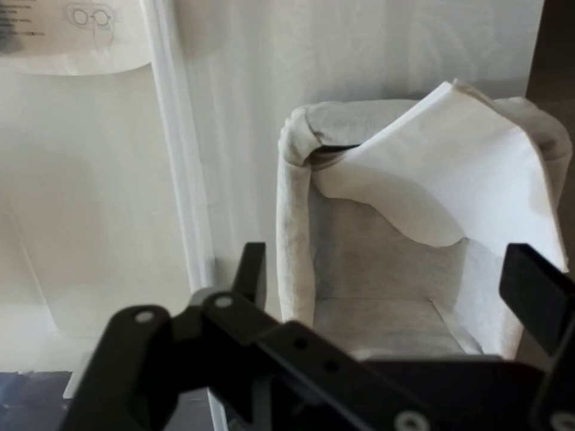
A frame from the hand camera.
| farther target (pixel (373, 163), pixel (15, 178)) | pixel (15, 178) |
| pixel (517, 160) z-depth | 226 mm |
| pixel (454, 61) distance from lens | 292 mm |
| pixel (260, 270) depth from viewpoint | 138 mm |
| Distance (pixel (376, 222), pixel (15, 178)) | 267 mm |
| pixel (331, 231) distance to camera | 333 mm |
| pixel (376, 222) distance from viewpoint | 329 mm |
